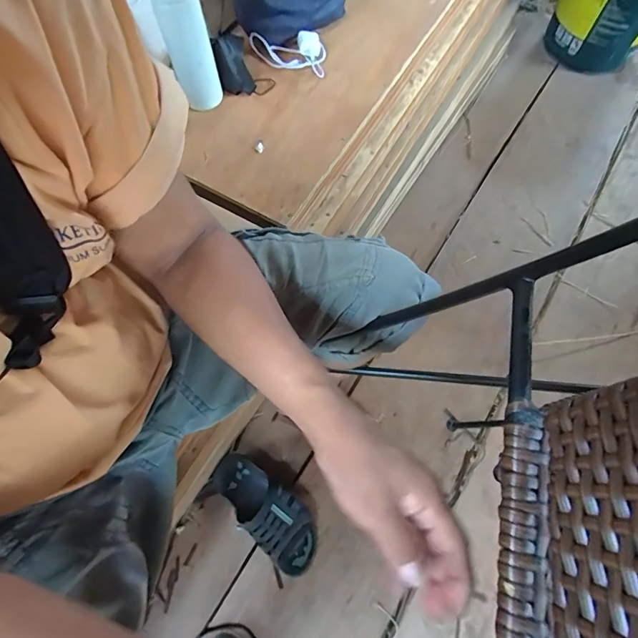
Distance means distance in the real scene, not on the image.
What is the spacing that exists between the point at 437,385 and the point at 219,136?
647mm

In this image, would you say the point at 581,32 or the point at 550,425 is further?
the point at 581,32

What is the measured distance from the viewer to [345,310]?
16.45 inches

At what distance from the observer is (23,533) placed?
1.171ft

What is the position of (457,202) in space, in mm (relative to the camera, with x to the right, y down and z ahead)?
(351, -296, 1051)

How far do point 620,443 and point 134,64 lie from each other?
33.0 centimetres

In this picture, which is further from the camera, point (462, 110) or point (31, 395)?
point (462, 110)

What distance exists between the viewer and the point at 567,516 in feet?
0.69

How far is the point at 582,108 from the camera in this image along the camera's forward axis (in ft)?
3.91

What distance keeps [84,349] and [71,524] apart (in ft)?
0.59

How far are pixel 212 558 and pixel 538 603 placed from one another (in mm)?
690

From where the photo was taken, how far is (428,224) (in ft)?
3.42

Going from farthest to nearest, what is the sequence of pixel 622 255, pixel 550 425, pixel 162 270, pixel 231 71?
pixel 622 255 → pixel 231 71 → pixel 162 270 → pixel 550 425

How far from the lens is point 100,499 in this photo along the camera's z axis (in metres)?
0.41

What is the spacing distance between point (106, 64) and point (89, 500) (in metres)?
0.38

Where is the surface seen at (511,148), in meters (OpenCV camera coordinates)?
(0.505, -0.447, 1.088)

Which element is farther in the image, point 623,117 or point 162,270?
point 623,117

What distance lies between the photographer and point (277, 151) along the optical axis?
0.71m

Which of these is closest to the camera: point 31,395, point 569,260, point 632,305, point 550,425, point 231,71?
point 550,425

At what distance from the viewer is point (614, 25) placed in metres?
1.12

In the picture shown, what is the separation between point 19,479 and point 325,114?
686 mm

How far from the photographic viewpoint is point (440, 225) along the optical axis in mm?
1034

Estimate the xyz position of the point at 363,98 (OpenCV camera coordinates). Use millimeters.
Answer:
(78, -385, 724)
